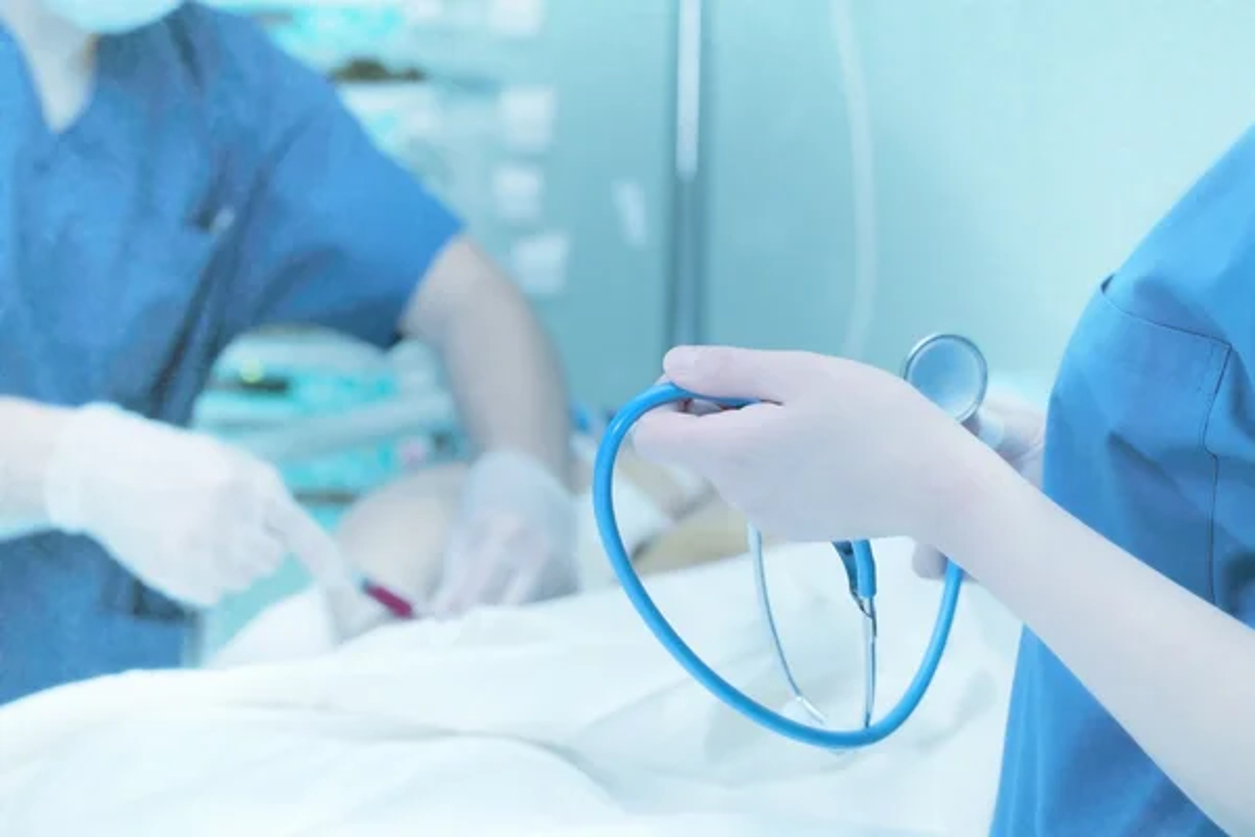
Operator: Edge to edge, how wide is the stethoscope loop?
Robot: ~23.0 centimetres
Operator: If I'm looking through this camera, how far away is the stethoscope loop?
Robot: ~109.5 centimetres
